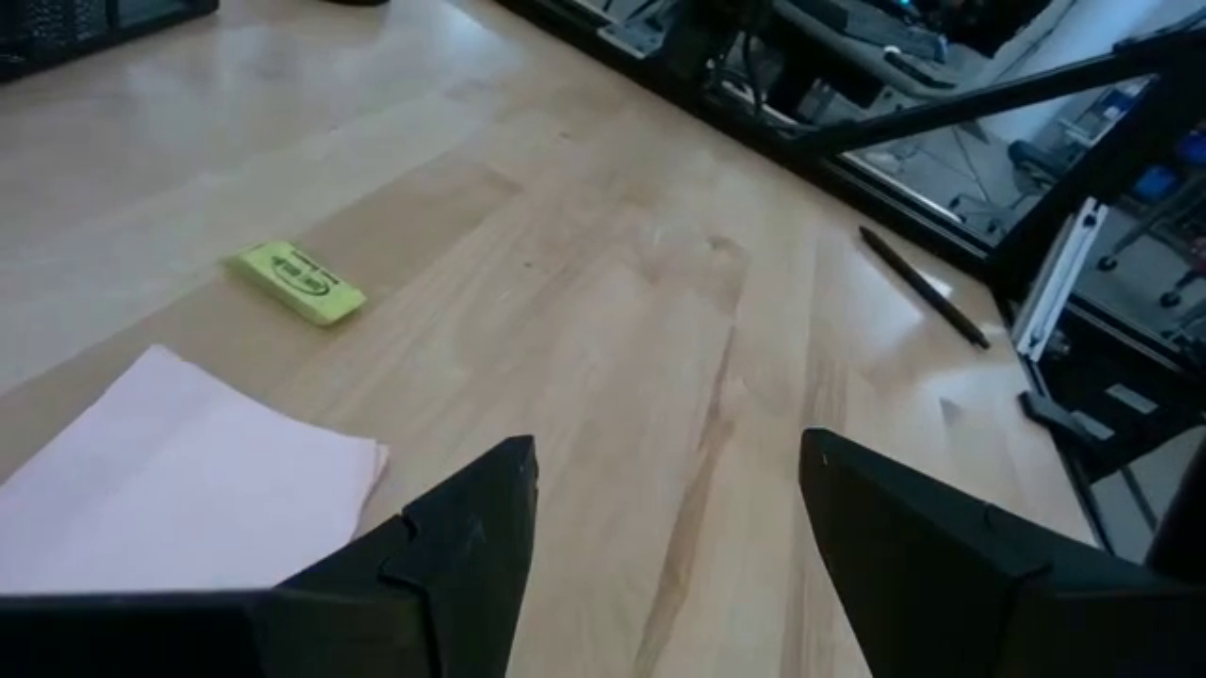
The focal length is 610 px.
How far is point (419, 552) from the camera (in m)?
0.06
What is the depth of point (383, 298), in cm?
24.2
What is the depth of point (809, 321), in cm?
37.5
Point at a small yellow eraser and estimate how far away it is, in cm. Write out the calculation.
Pixel: (277, 266)
Edges: (249, 247), (347, 314)
Size in the image = √((347 − 249)² + (314 − 247)²) = 119 px
Physical size ≈ 4.5 cm
Depth = focal length × physical size ÷ size in the image = 610 × 4.5 ÷ 119 = 23.1 cm
